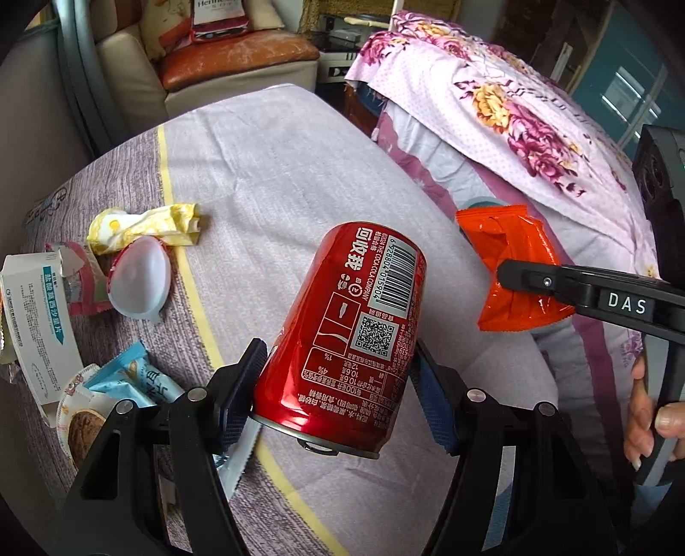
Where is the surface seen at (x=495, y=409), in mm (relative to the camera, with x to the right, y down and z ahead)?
(51, 41, 65)

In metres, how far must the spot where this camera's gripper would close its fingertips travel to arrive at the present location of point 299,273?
0.09

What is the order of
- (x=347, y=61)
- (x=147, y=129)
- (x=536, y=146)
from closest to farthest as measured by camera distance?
(x=536, y=146) < (x=147, y=129) < (x=347, y=61)

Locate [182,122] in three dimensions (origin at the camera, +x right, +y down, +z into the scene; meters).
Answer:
(-0.224, -0.228, 0.288)

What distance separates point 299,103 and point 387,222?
0.25m

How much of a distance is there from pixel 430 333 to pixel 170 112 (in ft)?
3.55

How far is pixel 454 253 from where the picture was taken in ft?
0.78

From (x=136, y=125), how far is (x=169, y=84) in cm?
19.2

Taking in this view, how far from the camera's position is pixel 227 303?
192mm

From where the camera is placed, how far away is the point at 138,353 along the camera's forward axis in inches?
6.23

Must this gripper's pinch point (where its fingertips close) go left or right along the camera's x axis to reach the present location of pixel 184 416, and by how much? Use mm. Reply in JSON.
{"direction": "left", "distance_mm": 45}

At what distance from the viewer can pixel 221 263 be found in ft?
0.67

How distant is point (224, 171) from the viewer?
250 mm

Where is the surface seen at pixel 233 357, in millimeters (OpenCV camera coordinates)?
(-73, 57, 175)

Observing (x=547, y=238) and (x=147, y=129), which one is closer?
(x=547, y=238)

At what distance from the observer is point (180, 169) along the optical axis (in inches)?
9.69

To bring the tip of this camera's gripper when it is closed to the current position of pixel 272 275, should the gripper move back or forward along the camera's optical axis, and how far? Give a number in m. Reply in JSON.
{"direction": "forward", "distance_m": 0.076}

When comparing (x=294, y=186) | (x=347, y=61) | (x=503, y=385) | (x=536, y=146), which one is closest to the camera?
(x=503, y=385)

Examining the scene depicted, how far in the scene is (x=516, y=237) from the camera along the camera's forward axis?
5.84 inches

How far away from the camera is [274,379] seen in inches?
3.13

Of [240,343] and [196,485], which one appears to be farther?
[240,343]

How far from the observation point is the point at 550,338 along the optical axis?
15.35 inches

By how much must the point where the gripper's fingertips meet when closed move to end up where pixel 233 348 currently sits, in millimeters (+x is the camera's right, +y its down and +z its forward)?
(-74, 16, 47)

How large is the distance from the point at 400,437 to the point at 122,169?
0.43 metres

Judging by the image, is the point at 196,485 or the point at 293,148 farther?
the point at 293,148

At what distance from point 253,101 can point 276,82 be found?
718mm

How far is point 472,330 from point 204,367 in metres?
0.22
